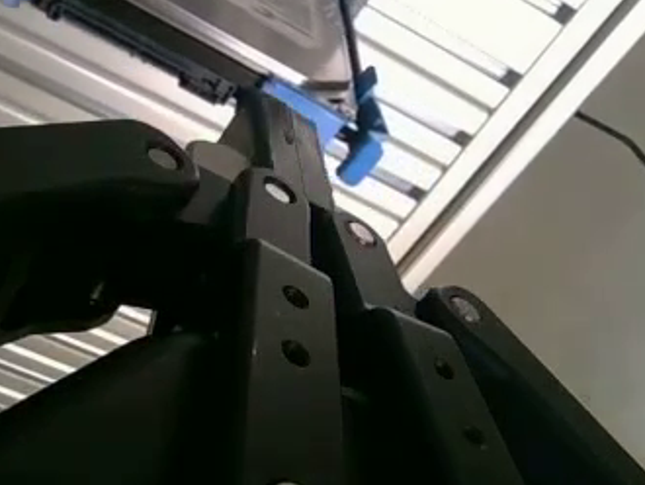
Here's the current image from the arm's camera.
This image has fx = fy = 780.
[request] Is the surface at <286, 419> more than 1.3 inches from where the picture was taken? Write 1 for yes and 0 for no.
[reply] 1
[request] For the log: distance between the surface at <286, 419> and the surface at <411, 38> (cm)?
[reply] approx 32.6 centimetres
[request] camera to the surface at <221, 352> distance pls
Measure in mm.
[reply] Looks like 85 millimetres.
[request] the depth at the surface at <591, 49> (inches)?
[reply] Estimated at 15.2 inches.
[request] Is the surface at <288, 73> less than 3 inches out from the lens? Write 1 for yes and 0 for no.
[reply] 0
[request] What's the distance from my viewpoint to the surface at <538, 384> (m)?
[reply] The depth is 0.107 metres.
